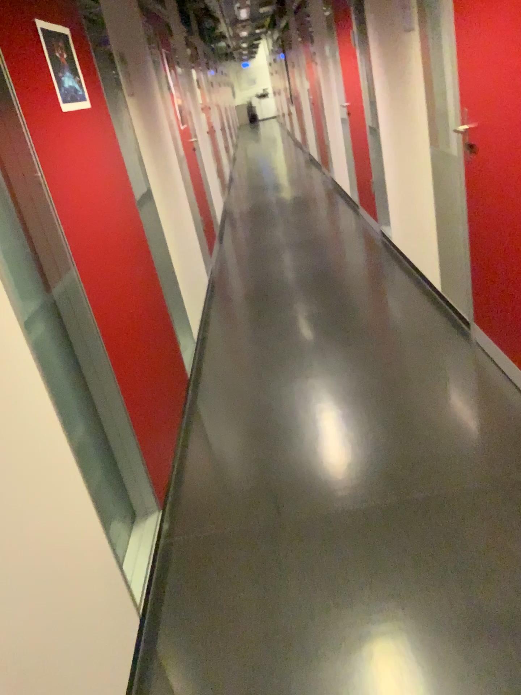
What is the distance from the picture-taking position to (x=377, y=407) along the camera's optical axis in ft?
8.57

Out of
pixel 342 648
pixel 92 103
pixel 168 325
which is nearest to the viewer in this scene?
pixel 342 648

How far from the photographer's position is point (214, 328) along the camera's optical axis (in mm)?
3867

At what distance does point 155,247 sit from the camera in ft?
10.2

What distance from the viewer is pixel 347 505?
2.07 m

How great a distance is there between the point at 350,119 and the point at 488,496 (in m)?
3.73

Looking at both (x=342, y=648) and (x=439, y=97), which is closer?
(x=342, y=648)

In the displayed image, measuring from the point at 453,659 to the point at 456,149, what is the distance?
203 centimetres

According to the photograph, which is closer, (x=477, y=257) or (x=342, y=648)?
(x=342, y=648)

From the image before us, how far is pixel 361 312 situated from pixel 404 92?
128cm

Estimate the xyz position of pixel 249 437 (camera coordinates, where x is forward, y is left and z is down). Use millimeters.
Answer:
(2604, 43, 435)

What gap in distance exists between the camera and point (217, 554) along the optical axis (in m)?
1.99

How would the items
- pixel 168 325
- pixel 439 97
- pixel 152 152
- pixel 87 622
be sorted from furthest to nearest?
pixel 152 152 > pixel 168 325 > pixel 439 97 > pixel 87 622

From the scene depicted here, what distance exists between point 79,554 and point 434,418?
1.58 meters

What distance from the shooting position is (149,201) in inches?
124

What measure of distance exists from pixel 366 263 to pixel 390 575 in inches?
122

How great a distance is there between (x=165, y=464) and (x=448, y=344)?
1.58 m

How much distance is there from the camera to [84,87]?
2250 millimetres

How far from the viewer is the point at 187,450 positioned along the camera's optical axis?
8.54ft

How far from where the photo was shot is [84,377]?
190 cm

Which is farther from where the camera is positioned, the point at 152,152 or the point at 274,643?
the point at 152,152

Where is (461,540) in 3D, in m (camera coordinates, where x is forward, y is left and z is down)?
(1.82, -0.63, 0.63)

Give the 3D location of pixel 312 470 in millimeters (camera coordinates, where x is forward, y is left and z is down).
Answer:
(2295, -209, 512)
